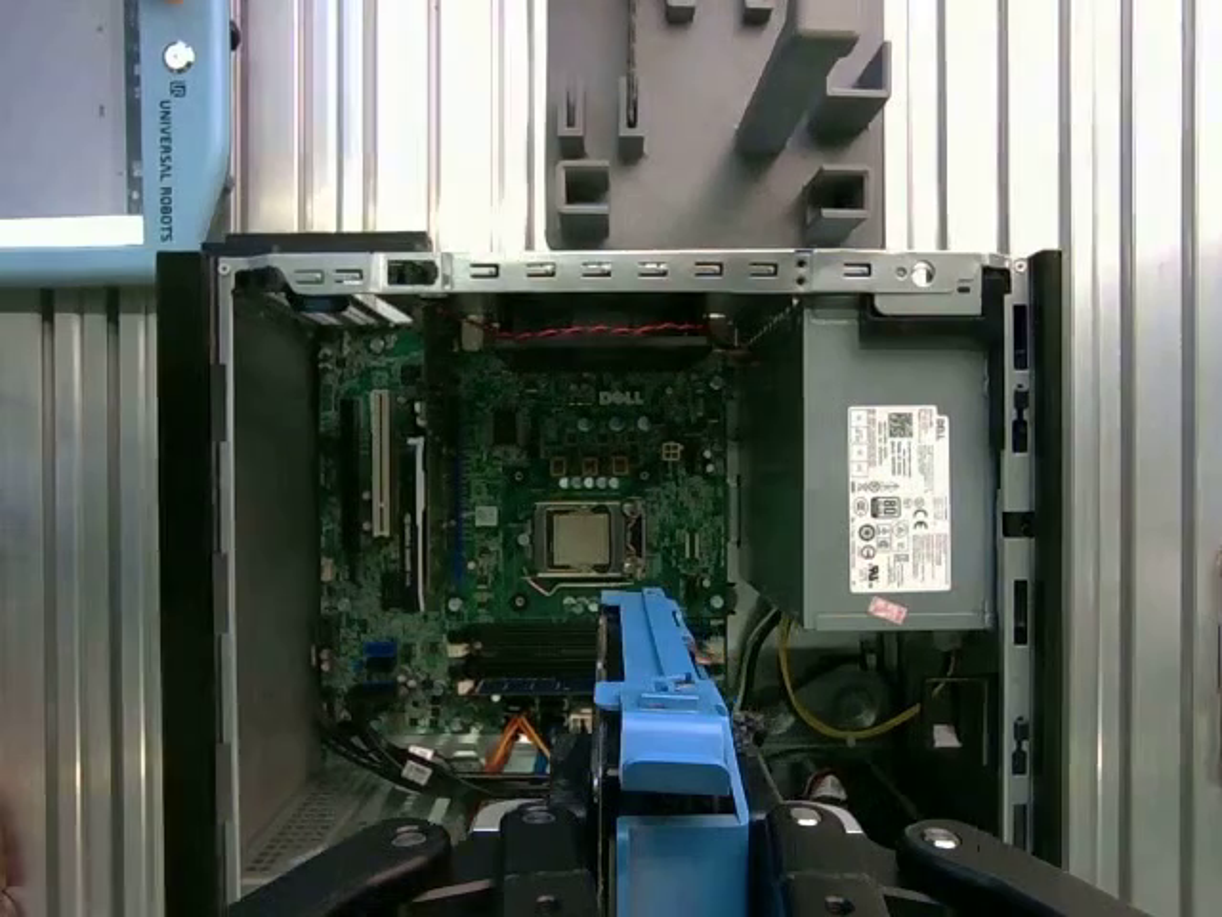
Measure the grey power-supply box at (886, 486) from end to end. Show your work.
Actual size ~ 12.9 cm
Edges: (884, 314), (889, 628)
Size in pixels = sqrt((889 - 884)**2 + (628 - 314)**2) = 314 px
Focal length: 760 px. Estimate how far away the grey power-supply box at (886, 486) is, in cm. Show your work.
Distance from the camera = focal length * actual size / size in pixels = 760 * 12.9 / 314 = 31.2 cm
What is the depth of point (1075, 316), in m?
0.473
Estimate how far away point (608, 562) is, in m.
0.448
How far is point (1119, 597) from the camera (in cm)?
47.4
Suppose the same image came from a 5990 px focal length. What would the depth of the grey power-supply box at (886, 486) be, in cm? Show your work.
Distance from the camera = focal length * actual size / size in pixels = 5990 * 12.9 / 314 = 246.1 cm
